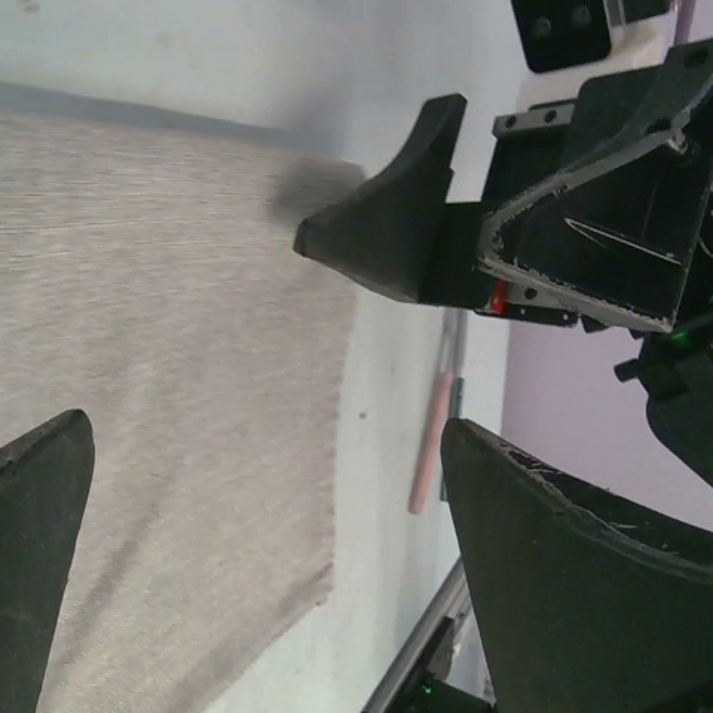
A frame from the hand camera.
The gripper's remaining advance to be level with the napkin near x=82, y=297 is 6 centimetres.
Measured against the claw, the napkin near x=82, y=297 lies left.
